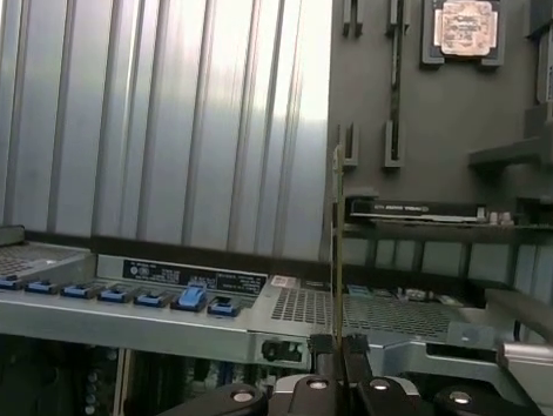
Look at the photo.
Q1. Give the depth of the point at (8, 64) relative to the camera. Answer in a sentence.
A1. Looking through the camera, the point at (8, 64) is about 40.6 centimeters away.

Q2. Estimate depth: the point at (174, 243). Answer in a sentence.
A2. The range from the camera to the point at (174, 243) is 39.4 centimeters.

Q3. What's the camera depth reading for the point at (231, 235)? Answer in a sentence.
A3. Along the camera's viewing axis, the point at (231, 235) is 39.0 centimeters out.

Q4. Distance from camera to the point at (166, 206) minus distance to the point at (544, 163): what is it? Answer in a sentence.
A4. Measured from the camera, the point at (166, 206) sits behind the point at (544, 163) by 15.3 centimeters.

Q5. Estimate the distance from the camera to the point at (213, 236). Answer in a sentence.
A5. Judging by eye, the point at (213, 236) is 39.1 centimeters from the camera.

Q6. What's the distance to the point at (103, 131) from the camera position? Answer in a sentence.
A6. From where the picture was taken, the point at (103, 131) is about 39.9 centimeters away.

